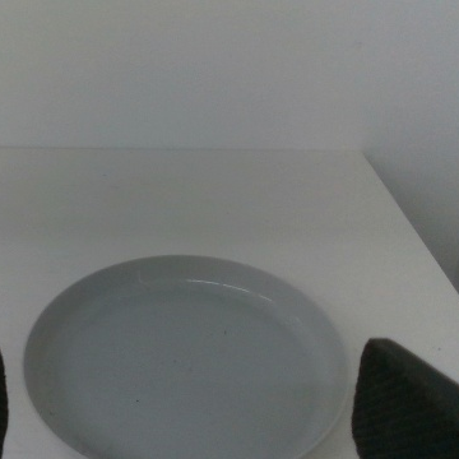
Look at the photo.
To be level with the grey bowl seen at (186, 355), the gripper must still advance 20.6 centimeters.
Lining my fingers up with the grey bowl takes a sideways move of 1.5 centimeters right.
